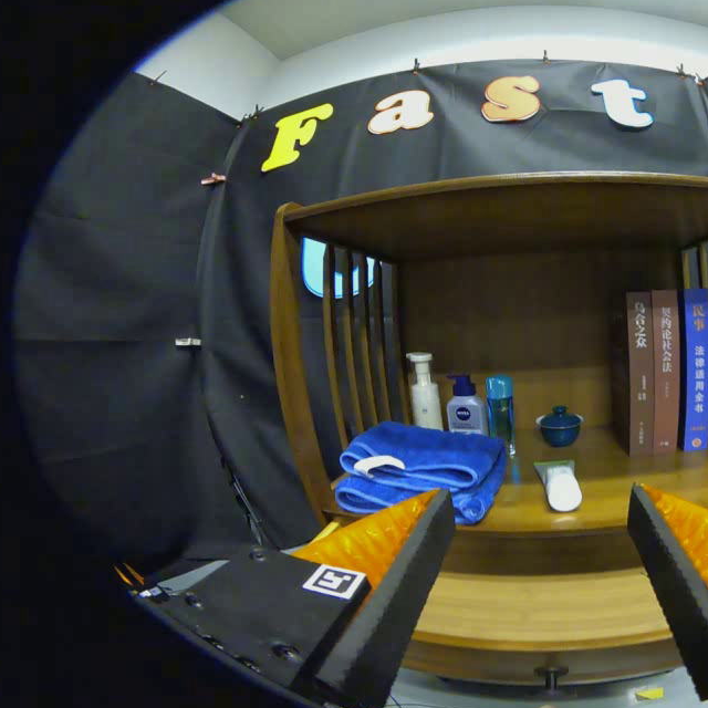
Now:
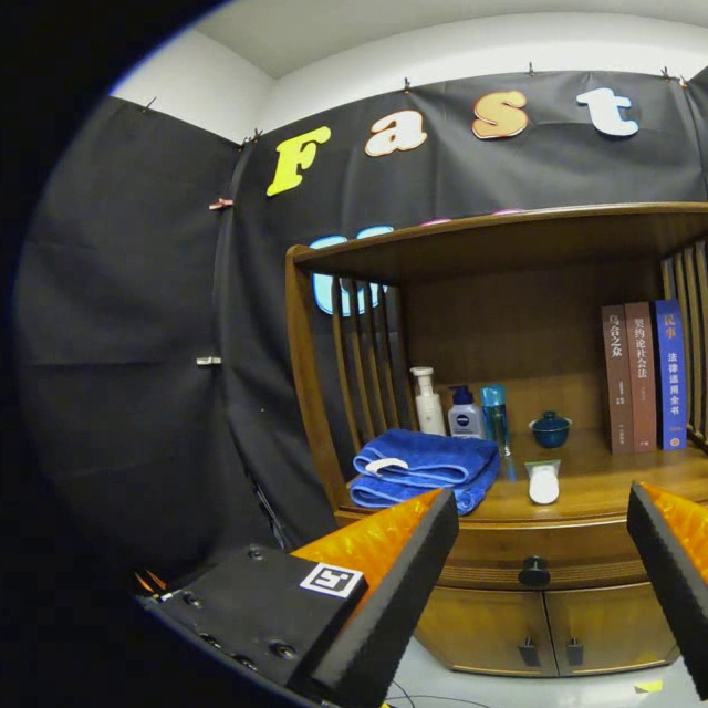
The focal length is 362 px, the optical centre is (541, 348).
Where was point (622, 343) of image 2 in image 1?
[647, 333]
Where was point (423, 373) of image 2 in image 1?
[420, 359]
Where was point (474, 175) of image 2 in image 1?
[480, 157]
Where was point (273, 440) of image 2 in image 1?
[253, 430]
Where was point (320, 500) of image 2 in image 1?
[299, 496]
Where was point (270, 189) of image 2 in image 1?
[265, 165]
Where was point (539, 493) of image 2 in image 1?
[559, 500]
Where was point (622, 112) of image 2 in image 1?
[636, 104]
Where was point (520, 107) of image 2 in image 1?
[533, 92]
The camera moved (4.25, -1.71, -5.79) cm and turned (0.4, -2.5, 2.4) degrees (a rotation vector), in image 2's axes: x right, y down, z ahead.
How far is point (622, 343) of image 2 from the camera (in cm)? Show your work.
In image 1: (647, 333)
Lens distortion: small
Without the rotation = (647, 333) rotated by (-0.4, 2.5, -2.4) degrees = (664, 331)
Parallax in x = 664 - 622 = 42 px
Pixels from centre = 664 - 541 = 123 px
Depth = (focal length × move right - pixels from centre × move ahead) / parallax = (362 × 4.25 - 123 × (-5.79)) / 42 = (1538.5 - (-712.17)) / 42 = 2250.67 / 42 = 53.6 cm
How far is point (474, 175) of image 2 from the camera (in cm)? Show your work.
In image 1: (480, 157)
Lens distortion: too large to triangulate
Estimated depth ≈ 96.5 cm
